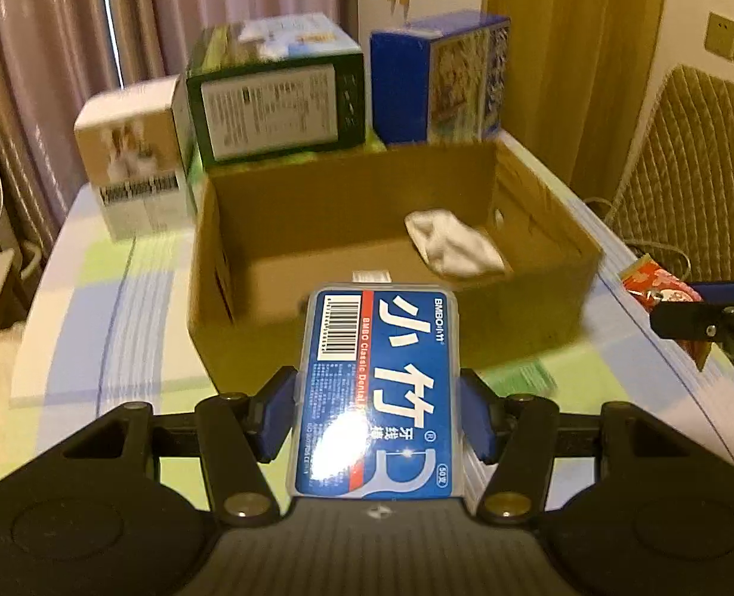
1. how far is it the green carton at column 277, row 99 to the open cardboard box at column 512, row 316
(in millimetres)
341 mm
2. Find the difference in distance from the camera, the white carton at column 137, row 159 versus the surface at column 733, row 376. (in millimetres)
105 mm
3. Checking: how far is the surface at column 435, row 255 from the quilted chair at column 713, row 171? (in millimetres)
704 mm
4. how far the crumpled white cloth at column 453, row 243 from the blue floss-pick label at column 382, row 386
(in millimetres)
365 mm
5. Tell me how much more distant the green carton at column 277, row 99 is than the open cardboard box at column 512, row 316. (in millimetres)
101 mm
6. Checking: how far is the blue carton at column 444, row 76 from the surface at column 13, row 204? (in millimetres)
1616 mm
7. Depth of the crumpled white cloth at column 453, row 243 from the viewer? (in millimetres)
482 mm
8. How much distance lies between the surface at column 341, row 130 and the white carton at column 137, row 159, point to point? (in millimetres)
260 mm
